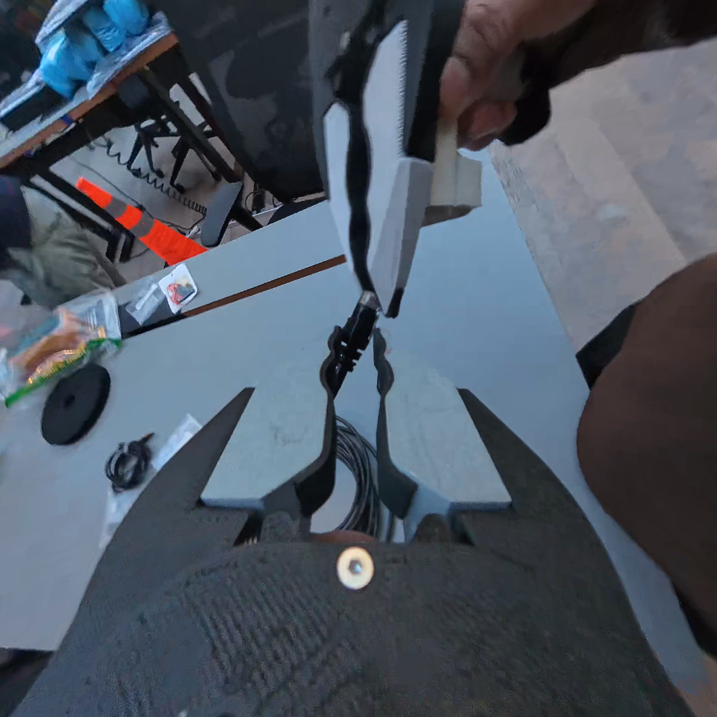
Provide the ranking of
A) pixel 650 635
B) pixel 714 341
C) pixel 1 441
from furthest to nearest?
pixel 1 441
pixel 650 635
pixel 714 341

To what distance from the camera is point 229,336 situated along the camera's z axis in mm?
604

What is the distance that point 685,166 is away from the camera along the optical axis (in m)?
1.109

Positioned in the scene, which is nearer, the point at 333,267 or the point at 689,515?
the point at 689,515

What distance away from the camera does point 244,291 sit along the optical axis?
63.5 cm

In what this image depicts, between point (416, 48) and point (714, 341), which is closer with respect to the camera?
point (416, 48)

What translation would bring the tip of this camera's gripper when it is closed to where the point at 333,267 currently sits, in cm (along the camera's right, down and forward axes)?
(-4.7, -15.6, 41.4)

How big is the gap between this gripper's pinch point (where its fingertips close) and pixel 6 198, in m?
1.216

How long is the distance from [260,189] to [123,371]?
5.376ft

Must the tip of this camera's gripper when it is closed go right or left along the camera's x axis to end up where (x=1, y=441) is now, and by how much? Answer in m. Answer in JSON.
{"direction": "left", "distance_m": 0.912}

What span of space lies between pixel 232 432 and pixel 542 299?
451 mm

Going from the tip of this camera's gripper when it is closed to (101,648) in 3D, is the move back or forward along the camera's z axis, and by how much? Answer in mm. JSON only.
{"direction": "back", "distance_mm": 109}

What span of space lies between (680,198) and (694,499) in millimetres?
1424

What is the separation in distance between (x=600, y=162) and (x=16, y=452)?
7.038ft

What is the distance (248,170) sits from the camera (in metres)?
0.958

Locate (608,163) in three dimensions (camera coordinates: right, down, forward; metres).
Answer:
(1.011, -0.791, 1.217)

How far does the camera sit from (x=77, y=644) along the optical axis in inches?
1.77

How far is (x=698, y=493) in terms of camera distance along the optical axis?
0.214m

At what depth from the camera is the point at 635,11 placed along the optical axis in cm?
14.2

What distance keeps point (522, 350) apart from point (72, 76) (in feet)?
6.832

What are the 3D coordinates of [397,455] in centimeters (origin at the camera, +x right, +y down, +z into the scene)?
(1.0, 2.4, 7.4)

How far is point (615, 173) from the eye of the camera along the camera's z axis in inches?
46.93

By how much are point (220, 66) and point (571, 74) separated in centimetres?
92.9

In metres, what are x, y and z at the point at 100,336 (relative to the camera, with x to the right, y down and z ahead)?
(-0.610, -0.052, 0.711)

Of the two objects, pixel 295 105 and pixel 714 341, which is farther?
pixel 295 105

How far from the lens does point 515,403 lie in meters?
0.382

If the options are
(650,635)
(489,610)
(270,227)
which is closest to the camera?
(489,610)
